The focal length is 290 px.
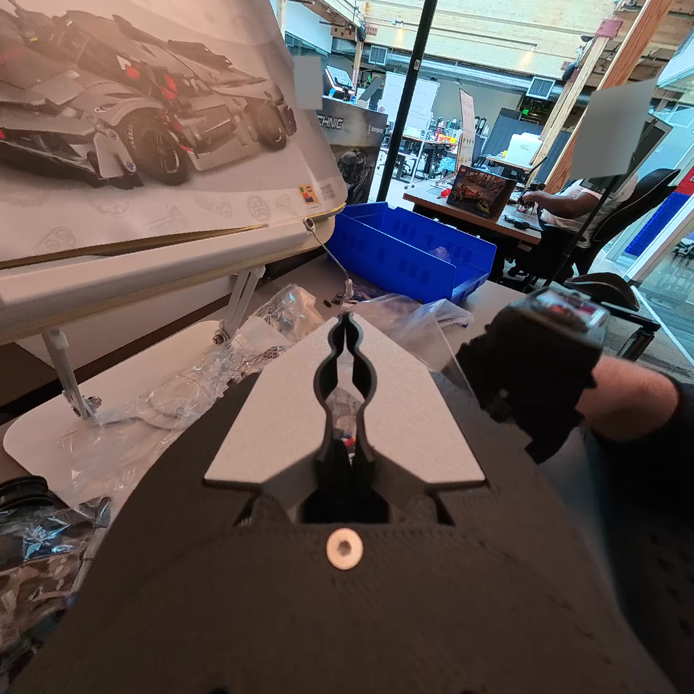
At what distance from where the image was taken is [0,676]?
0.454 feet

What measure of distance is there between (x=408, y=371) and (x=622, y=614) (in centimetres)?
30.0

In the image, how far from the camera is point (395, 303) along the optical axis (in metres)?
0.494

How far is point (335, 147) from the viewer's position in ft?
1.667

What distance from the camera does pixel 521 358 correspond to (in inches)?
5.41

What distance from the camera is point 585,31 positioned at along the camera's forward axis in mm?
4814

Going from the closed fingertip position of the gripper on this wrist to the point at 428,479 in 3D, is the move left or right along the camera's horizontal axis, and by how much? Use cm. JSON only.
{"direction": "right", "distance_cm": 1.8}

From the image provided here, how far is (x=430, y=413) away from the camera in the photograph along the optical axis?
8.0cm

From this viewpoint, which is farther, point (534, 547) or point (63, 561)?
point (63, 561)

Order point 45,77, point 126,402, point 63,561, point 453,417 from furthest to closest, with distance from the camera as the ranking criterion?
point 126,402 > point 63,561 > point 45,77 > point 453,417

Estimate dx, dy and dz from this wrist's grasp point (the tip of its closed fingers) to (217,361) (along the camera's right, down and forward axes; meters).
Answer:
(-0.133, 0.030, 0.147)

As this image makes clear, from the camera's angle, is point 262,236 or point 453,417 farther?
point 262,236

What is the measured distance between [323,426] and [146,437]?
244mm

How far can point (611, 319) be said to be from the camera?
8.437ft

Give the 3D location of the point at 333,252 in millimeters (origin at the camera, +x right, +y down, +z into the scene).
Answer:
(-27, -197, 604)

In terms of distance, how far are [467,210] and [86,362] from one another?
1.781 metres

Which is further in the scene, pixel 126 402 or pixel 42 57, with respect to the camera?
pixel 126 402

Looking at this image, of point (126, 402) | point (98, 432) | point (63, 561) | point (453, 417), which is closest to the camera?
point (453, 417)

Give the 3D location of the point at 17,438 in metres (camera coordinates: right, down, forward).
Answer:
(-0.262, 0.073, 0.232)

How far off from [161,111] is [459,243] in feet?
1.902

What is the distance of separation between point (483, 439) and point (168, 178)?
200mm

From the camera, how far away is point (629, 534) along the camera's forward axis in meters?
0.257

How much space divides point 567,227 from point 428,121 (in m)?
4.288

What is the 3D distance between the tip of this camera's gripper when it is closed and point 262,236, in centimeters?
9.6

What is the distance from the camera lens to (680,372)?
2.084 meters

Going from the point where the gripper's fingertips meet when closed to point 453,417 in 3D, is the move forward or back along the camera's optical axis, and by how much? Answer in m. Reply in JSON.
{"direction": "back", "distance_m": 0.073}

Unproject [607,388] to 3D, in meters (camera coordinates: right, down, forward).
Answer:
(0.216, 0.034, 0.241)
